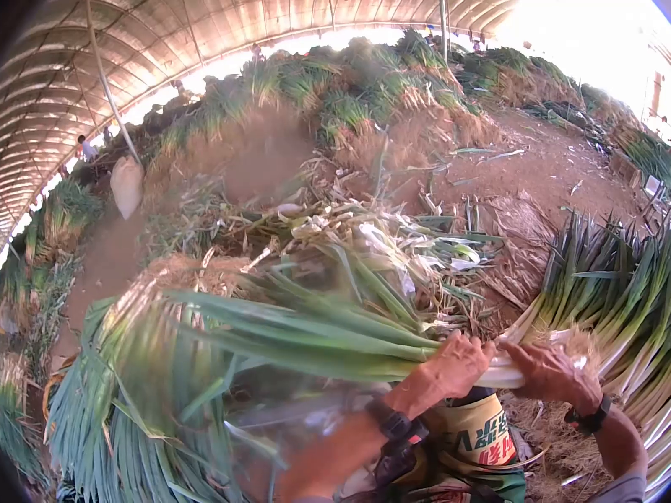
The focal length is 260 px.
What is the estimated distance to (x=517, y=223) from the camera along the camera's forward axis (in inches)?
42.45

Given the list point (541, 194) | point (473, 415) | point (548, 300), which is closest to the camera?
point (473, 415)

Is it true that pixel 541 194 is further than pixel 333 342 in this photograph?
Yes

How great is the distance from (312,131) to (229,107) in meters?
0.85

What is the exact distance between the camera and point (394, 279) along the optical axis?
745mm

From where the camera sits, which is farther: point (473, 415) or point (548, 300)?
point (548, 300)

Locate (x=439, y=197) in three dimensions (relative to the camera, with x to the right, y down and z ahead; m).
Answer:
(0.568, -0.300, 1.327)

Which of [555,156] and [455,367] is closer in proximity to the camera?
[455,367]

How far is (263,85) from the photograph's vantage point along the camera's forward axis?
1.92 metres

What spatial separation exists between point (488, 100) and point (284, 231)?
258.7cm

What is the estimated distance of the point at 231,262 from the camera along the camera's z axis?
31.02 inches

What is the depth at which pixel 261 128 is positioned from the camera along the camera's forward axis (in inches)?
77.22

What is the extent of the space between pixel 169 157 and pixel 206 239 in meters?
1.31

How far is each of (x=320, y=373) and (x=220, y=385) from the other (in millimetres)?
265

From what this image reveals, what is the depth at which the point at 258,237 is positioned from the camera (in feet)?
4.33

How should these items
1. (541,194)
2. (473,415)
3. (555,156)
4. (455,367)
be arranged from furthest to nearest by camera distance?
(555,156)
(541,194)
(473,415)
(455,367)

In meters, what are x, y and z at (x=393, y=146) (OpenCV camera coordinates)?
(0.356, -0.661, 1.495)

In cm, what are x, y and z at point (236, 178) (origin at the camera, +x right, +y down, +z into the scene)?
(-72.7, -53.4, 174.3)

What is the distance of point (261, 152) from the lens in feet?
6.43

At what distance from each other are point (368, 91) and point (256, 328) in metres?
1.89

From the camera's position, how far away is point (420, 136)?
5.169ft

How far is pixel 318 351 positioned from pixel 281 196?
121.5cm

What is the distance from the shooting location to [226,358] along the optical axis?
0.47 m
